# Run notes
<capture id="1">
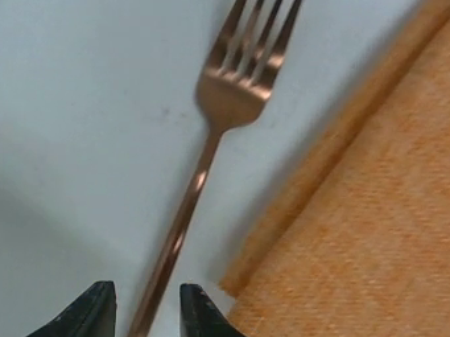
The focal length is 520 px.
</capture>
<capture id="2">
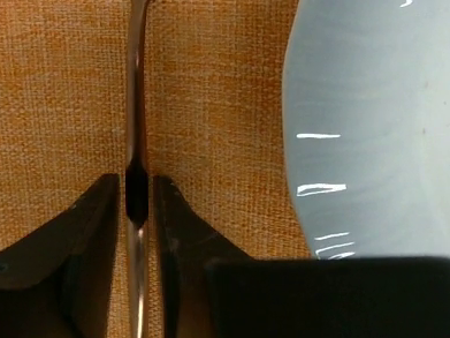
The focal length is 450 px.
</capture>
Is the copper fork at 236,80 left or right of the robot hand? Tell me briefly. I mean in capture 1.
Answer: The lateral correction needed for the copper fork at 236,80 is to the right.
